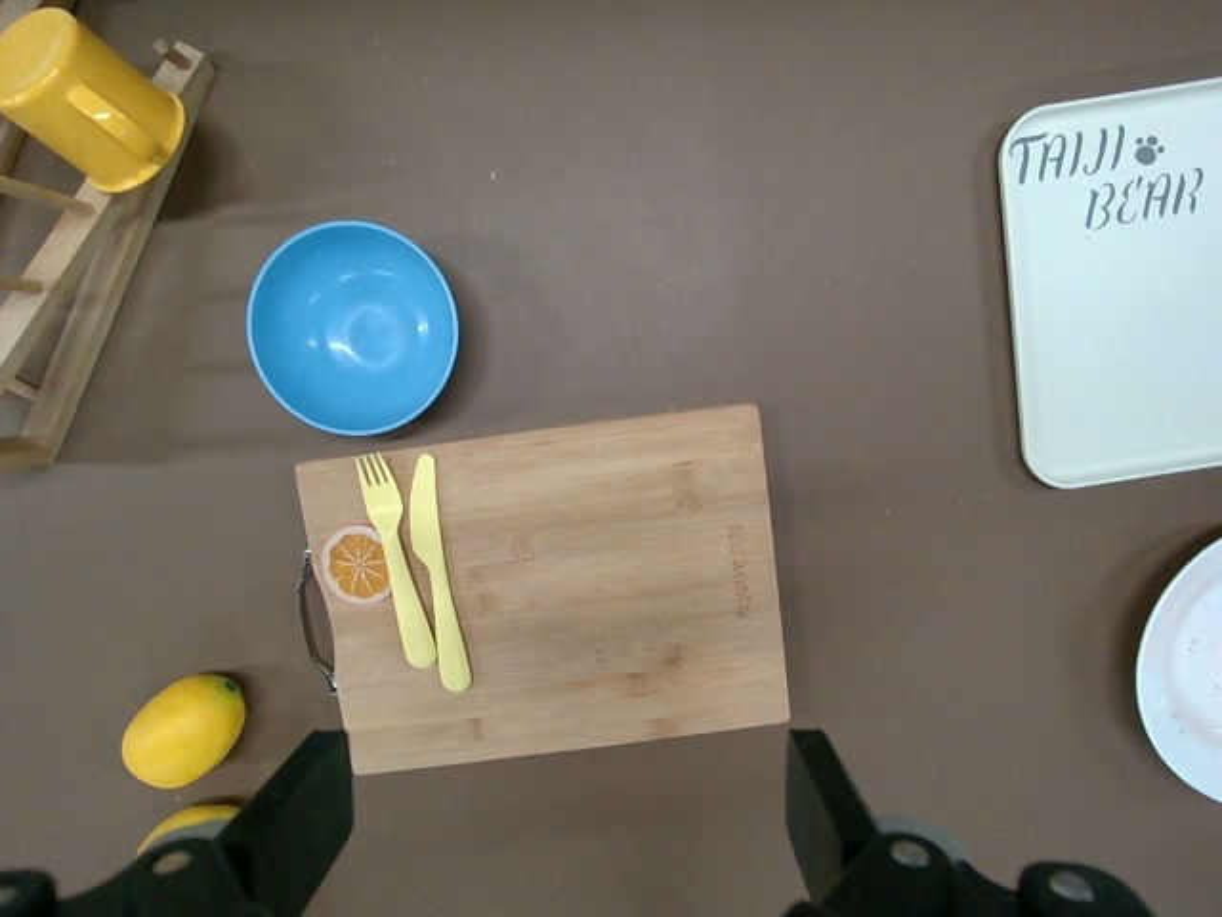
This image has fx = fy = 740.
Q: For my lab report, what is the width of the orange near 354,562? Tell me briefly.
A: 0.046 meters wide.
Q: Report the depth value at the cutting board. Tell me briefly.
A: I'd estimate 0.528 meters.
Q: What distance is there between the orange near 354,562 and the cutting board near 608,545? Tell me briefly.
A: My estimate is 0.181 meters.
